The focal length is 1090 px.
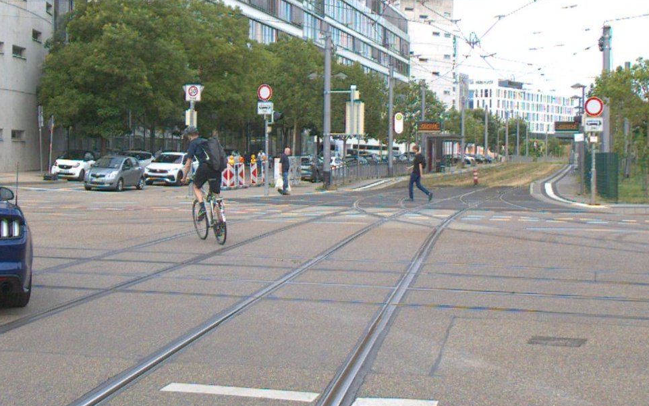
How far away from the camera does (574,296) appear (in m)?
12.3

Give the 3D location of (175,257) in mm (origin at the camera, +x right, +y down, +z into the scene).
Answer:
(-2197, 759, 15969)

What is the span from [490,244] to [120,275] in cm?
776

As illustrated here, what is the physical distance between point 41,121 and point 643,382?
165 ft

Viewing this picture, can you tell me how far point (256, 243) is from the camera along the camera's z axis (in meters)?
18.6

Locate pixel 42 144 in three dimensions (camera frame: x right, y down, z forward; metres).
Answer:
(-16.45, -3.24, 62.61)

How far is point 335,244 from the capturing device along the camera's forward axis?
18.8 m

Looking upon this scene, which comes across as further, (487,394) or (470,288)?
(470,288)

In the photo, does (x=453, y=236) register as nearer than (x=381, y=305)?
No

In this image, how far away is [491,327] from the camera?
394 inches

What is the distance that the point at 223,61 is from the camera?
7295 cm

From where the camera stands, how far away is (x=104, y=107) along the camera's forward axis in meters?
58.0

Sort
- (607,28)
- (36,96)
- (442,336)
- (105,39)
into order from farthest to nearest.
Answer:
(36,96)
(105,39)
(607,28)
(442,336)

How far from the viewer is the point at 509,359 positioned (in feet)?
27.3

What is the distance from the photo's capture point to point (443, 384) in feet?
24.4

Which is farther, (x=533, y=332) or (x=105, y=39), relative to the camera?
(x=105, y=39)

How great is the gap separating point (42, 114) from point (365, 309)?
46583 mm

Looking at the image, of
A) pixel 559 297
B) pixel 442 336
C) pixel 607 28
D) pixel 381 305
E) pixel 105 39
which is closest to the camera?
pixel 442 336

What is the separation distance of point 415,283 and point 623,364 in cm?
505

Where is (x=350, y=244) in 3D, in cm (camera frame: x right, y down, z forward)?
(43, 68, 1874)

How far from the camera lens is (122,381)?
738 cm

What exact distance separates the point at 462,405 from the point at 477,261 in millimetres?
9495

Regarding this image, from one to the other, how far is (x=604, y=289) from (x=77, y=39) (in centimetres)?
5147
